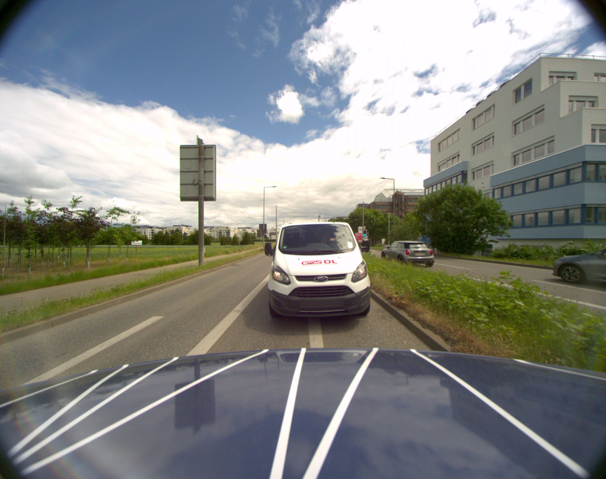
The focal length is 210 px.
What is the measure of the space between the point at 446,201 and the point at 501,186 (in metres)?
14.4

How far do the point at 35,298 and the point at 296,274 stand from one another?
38.6 ft

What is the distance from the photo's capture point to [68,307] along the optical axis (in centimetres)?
536

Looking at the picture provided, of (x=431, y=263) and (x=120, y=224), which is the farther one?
(x=120, y=224)

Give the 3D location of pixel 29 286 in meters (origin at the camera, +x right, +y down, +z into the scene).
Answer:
(-12.42, 2.01, 9.63)

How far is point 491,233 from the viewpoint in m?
15.5

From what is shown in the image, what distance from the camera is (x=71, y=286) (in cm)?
1083

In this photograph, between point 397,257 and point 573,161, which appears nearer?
point 397,257

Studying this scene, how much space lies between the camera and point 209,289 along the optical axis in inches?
295

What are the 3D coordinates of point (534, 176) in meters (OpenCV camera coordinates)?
(23.91, -6.75, 22.08)

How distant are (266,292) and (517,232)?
31656mm

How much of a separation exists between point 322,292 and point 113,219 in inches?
933

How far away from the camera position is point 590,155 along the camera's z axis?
59.4ft

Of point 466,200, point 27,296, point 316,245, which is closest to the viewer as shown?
point 316,245

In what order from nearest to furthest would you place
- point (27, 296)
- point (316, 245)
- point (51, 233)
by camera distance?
point (316, 245), point (27, 296), point (51, 233)

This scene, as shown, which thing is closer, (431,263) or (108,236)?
(431,263)

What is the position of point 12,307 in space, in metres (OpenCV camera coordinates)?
(-9.98, 2.24, 7.29)

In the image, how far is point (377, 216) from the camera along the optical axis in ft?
241

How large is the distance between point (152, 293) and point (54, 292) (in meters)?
6.97

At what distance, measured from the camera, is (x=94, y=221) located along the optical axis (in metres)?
16.9

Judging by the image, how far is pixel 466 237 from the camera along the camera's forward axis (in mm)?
16428

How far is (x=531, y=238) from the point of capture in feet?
73.2

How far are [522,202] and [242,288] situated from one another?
102 ft
